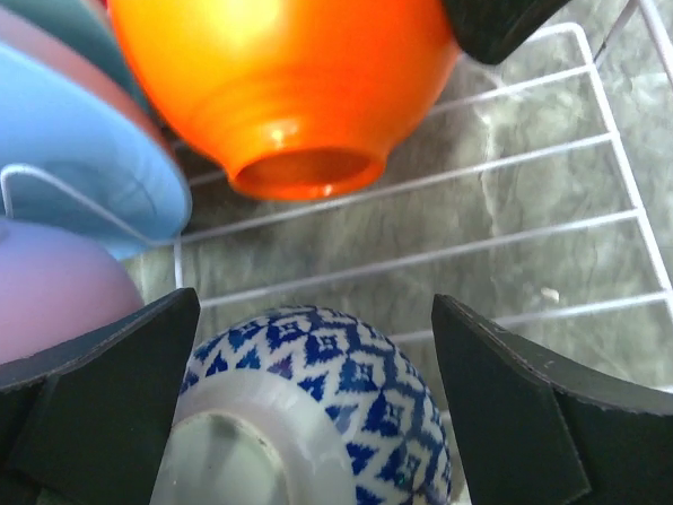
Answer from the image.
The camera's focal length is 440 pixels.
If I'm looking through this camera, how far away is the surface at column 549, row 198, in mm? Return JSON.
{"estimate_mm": 180}

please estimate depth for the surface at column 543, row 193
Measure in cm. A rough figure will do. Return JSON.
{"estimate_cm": 18}

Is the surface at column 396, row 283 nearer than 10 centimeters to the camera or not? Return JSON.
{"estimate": false}

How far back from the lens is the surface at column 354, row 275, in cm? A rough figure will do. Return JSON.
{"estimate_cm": 20}

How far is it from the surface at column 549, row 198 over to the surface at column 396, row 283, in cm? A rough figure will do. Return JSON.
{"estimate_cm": 7}

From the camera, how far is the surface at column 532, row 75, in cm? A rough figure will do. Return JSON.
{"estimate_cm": 19}

